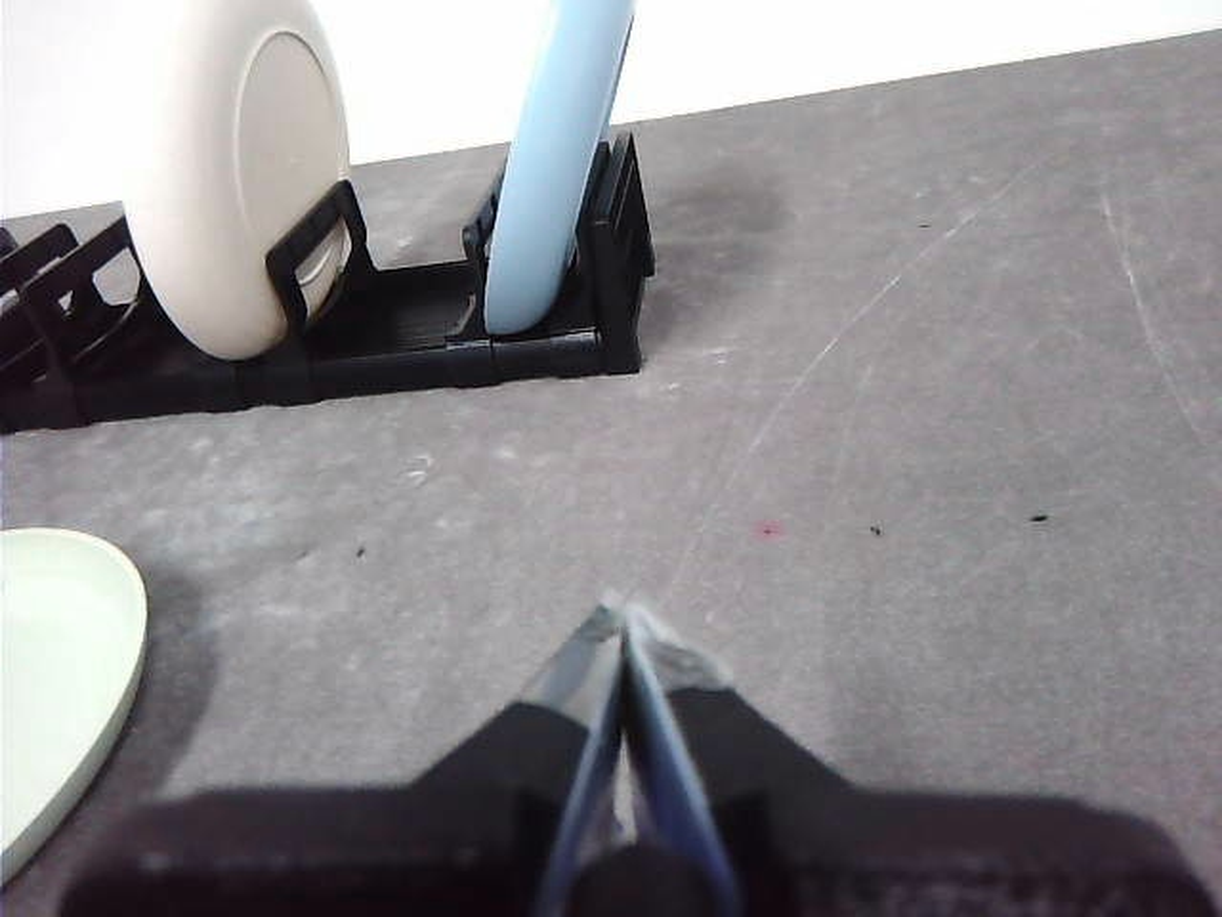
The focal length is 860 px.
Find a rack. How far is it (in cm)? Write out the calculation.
Location: (401, 329)
Edges: (313, 206), (332, 398)
Size in pixels = sqrt((332 - 313)^2 + (398 - 206)^2) = 193 px
Physical size: about 9.9 cm
Distance = focal length * physical size / size in pixels = 860 * 9.9 / 193 = 44.1 cm
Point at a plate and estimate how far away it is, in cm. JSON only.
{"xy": [239, 144], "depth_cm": 36.7}
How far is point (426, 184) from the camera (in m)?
0.69
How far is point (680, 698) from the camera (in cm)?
9.8
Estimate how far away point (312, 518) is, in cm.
36.0
